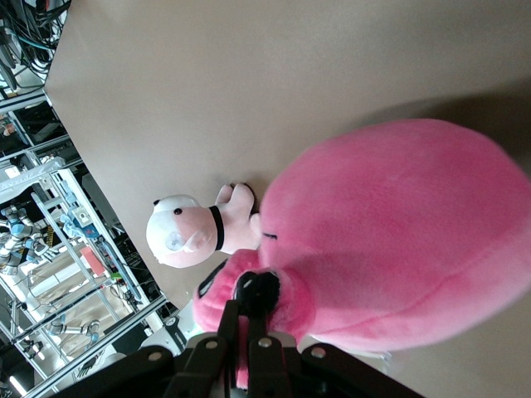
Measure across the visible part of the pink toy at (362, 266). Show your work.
True size: about 14.2 cm
Edges: (362, 128), (362, 350)
Apparent size = 350 - 128 = 222 px
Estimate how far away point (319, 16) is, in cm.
29.0
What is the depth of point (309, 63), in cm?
32.2
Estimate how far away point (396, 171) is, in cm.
18.2
